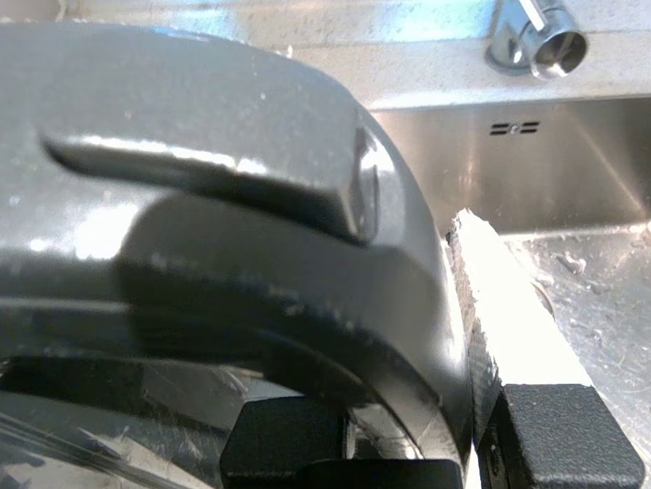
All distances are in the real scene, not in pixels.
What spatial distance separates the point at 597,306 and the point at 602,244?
0.09 m

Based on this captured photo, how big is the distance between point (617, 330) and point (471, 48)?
358 mm

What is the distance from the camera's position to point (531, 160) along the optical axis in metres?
0.49

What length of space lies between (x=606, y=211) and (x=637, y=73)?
0.19m

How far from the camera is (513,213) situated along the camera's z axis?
567mm

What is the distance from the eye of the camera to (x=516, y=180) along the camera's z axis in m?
0.52

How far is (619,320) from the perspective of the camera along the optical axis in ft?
1.74

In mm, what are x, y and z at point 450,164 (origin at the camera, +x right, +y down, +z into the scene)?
(133, -84, 495)

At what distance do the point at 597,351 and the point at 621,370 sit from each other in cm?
3.1

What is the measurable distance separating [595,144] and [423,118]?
0.607 ft

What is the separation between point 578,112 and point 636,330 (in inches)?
10.65

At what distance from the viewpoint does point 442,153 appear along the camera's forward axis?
482 millimetres

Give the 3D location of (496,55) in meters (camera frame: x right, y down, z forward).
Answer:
(0.165, -0.182, 0.448)

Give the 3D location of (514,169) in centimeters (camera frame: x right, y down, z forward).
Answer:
(20.6, -8.2, 50.1)

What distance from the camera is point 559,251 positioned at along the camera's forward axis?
0.58m

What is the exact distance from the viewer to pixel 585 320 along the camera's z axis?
1.750 feet

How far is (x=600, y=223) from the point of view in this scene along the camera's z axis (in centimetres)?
58.2

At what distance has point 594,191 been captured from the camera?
527mm
